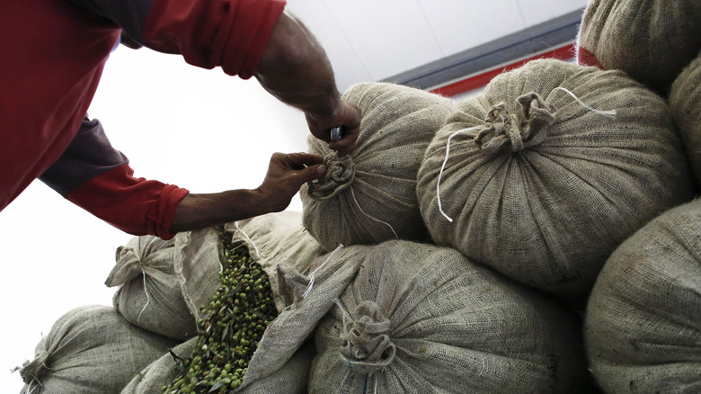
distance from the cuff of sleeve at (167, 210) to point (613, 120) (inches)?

around 34.5 inches

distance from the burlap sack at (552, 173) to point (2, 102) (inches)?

around 33.3 inches

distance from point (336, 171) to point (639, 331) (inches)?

around 25.1 inches

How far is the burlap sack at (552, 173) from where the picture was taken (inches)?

around 39.0 inches

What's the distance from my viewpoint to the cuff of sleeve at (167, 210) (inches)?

around 50.5 inches

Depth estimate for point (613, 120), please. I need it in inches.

around 39.0 inches

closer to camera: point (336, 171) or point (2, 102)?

point (2, 102)

